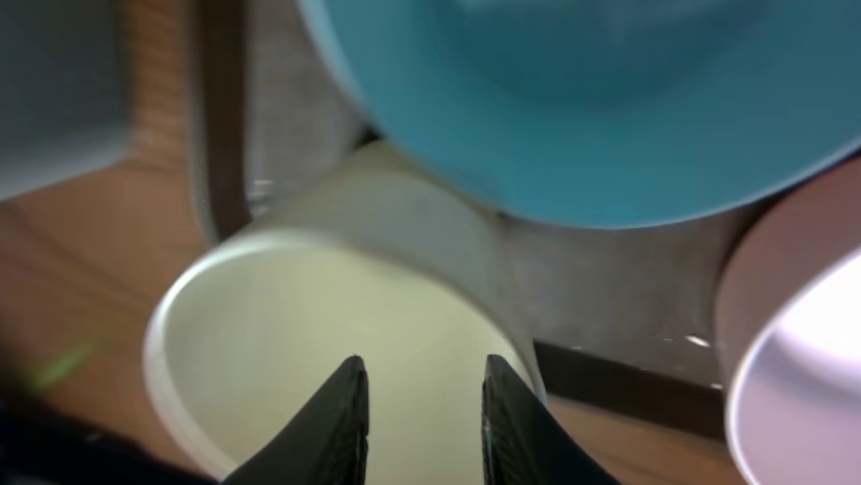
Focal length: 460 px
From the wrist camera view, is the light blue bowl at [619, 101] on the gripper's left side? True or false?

False.

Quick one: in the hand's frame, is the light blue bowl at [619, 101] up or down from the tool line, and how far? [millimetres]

50 millimetres up.

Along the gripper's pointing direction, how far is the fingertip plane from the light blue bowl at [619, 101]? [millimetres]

Around 58 millimetres.

